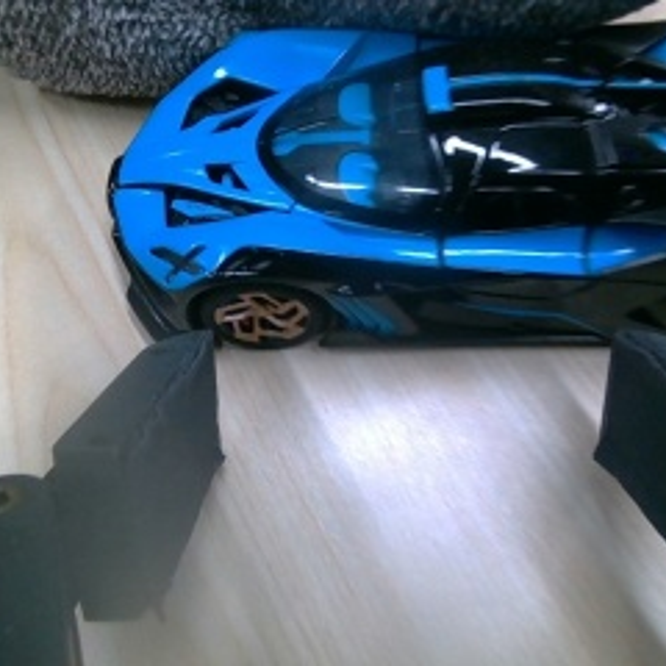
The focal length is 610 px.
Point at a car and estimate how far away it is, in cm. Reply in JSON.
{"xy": [384, 187], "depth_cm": 9.4}
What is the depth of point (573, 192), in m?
0.09
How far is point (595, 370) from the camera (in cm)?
11.5
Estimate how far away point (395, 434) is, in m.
0.11
